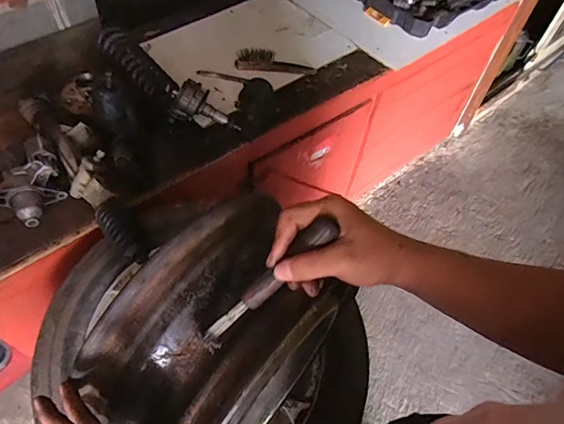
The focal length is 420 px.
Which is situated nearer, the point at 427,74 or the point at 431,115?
the point at 427,74

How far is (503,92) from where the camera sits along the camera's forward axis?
6.684ft

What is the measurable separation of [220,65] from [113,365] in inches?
33.70

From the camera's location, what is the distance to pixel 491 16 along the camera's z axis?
1.306 m

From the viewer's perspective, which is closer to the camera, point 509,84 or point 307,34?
point 307,34

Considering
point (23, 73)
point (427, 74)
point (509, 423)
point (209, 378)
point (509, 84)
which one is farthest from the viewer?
point (509, 84)

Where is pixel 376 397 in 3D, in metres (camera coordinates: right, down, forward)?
(0.293, 0.580, 1.304)

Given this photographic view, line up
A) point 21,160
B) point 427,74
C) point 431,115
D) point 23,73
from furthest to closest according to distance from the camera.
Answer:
point 431,115 → point 427,74 → point 23,73 → point 21,160

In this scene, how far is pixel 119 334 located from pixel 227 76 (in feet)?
2.696

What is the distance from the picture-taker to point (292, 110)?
1.039 metres

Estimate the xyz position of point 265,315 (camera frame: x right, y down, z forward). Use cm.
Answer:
(-1.6, 9.5, 38.2)

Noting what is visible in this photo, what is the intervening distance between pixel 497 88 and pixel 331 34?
122.8 centimetres

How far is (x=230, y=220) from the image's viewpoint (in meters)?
0.451

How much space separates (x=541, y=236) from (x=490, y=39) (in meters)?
0.829

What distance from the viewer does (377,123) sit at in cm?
165.7

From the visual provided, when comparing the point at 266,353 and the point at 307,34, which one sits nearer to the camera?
the point at 266,353

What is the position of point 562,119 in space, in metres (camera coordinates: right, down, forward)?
(1.341, -0.444, 2.049)

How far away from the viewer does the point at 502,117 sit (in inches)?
79.75

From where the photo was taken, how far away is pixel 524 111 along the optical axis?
204.7cm

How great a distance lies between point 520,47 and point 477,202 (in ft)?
2.546

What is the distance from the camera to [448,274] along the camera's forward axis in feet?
1.193

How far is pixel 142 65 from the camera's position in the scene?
1.008m

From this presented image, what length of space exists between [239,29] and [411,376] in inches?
47.00
